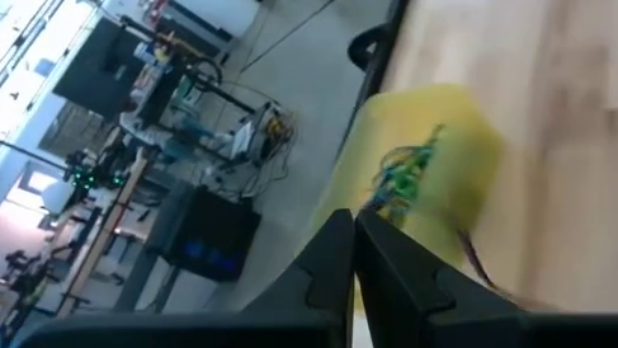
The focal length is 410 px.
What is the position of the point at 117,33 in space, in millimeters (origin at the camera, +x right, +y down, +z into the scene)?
(-1309, -960, 2784)

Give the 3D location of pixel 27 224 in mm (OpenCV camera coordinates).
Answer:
(-2445, 433, 3614)

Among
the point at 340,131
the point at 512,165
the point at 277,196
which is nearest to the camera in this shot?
the point at 512,165

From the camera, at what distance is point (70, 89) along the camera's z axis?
2.79 m

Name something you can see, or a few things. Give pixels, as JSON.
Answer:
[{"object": "short dark strand", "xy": [471, 257]}]

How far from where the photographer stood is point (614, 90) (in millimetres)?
267

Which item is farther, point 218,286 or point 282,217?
point 218,286

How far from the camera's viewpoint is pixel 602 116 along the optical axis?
267 mm

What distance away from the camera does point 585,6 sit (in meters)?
0.32

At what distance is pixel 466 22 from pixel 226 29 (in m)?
5.07

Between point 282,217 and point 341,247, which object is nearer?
point 341,247

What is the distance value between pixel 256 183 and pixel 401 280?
3233 millimetres

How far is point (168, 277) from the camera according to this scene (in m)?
3.21

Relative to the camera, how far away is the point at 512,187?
0.993 feet

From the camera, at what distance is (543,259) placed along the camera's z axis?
260 mm

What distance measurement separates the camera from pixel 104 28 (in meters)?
2.75

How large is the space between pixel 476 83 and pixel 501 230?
158mm

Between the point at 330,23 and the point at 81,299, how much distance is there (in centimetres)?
285.3
